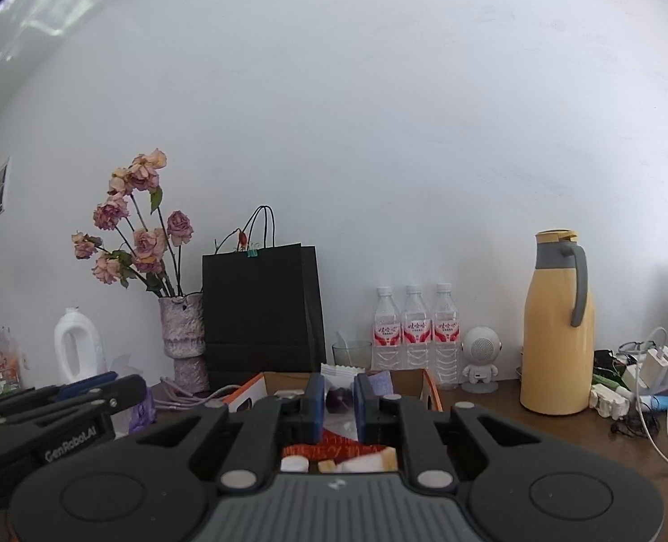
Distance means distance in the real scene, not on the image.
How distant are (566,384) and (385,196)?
52.8 cm

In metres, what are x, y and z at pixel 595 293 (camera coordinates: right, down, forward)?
(0.616, 0.037, 0.611)

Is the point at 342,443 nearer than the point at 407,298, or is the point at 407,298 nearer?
the point at 342,443

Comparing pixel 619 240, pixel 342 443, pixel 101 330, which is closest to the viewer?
pixel 342 443

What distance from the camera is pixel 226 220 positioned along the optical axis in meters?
0.808

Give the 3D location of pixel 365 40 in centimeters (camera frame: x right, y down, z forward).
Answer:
(8.1, -61.8, 73.2)

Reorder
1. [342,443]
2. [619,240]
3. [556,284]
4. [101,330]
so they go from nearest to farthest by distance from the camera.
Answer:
[342,443] < [556,284] < [619,240] < [101,330]

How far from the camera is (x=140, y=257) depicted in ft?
2.049

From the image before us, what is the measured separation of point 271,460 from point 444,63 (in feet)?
2.933

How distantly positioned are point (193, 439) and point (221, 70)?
3.409 ft

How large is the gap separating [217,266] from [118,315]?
1.617 feet

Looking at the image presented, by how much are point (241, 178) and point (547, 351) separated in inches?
30.22

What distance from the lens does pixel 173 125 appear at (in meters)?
0.855

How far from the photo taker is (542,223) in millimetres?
645

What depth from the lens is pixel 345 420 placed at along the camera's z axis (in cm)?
12.5

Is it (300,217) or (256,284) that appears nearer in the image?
(256,284)

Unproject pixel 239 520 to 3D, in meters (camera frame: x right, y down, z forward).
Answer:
(-0.016, 0.039, 0.041)

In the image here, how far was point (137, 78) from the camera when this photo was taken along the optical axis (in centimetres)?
90.6

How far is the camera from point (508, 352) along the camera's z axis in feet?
2.167

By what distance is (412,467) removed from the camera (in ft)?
0.184

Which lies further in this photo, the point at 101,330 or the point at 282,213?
the point at 101,330

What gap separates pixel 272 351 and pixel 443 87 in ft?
2.394

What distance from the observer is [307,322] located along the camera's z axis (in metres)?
0.645
